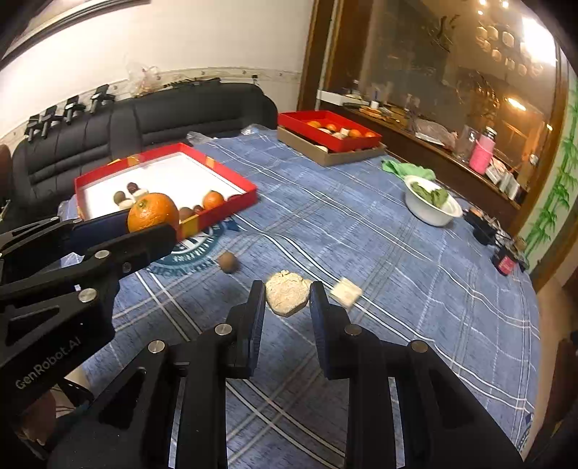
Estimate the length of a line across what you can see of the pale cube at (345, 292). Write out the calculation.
Actual size ≈ 2.8 cm
Edge pixels: (335, 284), (356, 301)
Apparent size = √((356 − 335)² + (301 − 284)²) = 27 px
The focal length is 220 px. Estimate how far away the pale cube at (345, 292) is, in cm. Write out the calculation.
Distance = focal length × actual size / apparent size = 220 × 2.8 / 27 = 22.8 cm
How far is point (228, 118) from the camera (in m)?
1.199
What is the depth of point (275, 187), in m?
0.401
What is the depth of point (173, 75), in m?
1.004
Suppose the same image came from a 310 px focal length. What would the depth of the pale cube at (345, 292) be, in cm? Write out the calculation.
Distance = focal length × actual size / apparent size = 310 × 2.8 / 27 = 32.1 cm
